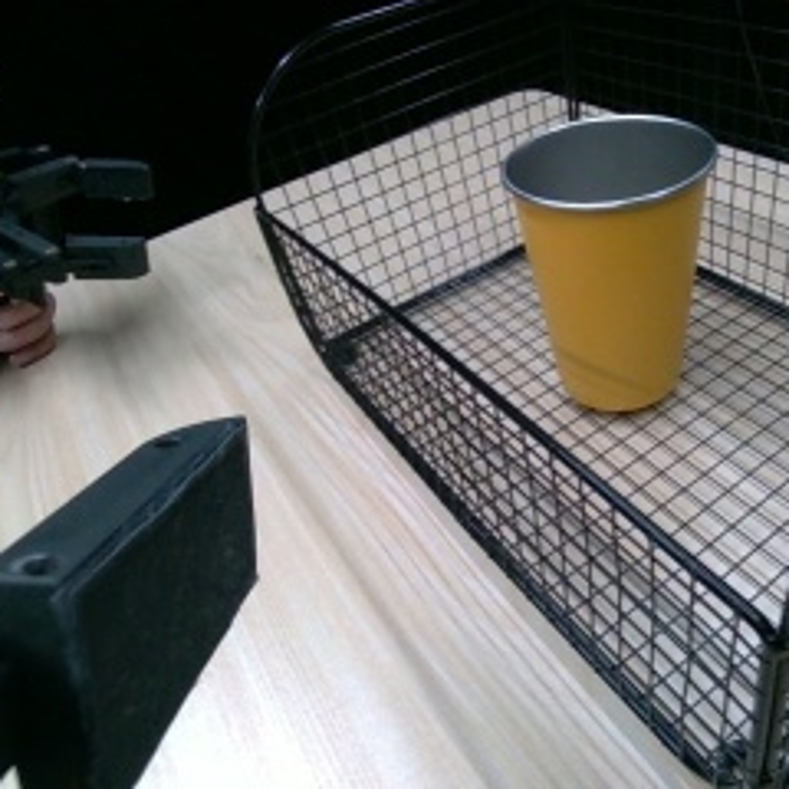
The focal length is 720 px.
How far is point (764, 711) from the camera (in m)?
0.157
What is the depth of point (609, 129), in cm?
31.9
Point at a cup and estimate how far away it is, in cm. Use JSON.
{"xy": [619, 261], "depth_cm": 27.2}
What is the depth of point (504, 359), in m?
0.390
